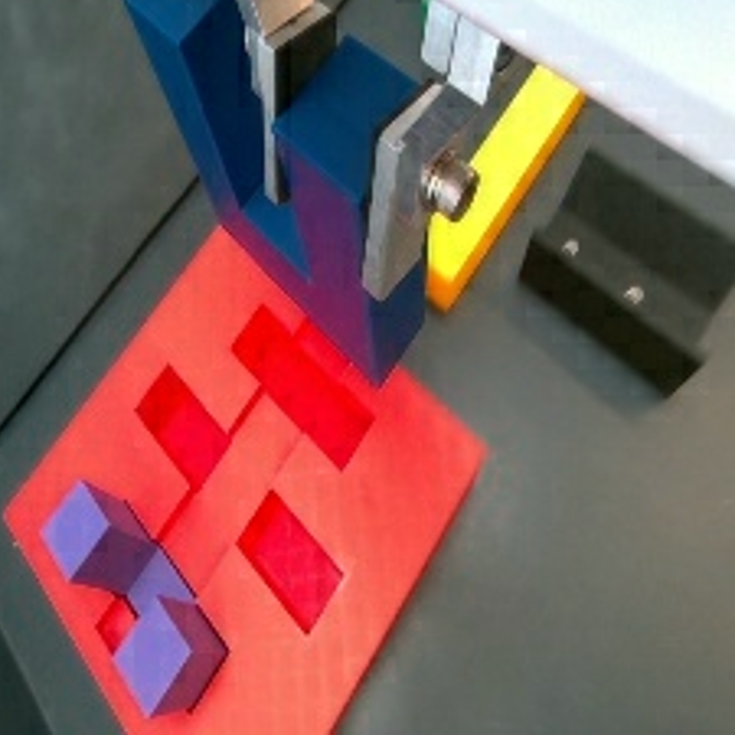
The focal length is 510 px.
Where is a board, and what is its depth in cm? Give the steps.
Pixel: (390, 458)
Endpoints: (79, 408), (384, 638)
Size in pixels = √((384 - 79)² + (638 - 408)²) = 382 px
Actual size ≈ 23.8 cm
Distance from the camera = focal length × actual size / size in pixels = 510 × 23.8 / 382 = 31.8 cm
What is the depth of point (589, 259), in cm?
39.1
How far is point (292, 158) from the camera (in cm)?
14.6
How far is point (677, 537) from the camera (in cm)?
32.7
